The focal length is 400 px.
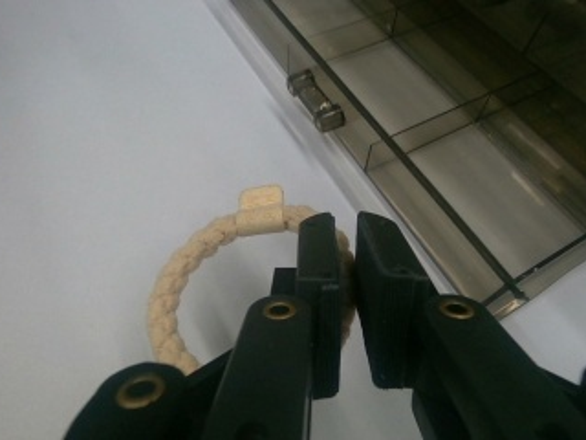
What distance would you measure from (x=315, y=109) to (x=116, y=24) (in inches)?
5.30

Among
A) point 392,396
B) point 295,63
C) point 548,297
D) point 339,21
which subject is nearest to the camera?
point 392,396

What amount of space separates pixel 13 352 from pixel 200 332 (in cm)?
6.0

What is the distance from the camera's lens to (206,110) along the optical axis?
19.2cm

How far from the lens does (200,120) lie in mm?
189

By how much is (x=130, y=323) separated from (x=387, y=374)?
9.6 centimetres

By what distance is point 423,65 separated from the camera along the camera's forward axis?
0.211 m

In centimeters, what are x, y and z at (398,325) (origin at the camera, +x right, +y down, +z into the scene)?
(1.9, 1.9, 7.3)

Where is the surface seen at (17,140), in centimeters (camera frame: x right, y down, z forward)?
(-12.1, -3.5, 17.7)

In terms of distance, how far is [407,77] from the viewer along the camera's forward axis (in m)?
0.206

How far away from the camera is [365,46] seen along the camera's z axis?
0.717 feet

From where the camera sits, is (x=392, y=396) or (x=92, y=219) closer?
(x=392, y=396)

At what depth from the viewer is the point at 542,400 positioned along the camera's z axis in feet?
0.158

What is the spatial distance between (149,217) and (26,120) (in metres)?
0.082

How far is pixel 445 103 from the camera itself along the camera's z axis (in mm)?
197

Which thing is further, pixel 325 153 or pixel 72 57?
pixel 72 57

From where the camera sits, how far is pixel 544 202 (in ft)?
0.547

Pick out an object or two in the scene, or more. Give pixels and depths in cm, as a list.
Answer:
- tag (262, 208): 9.9 cm
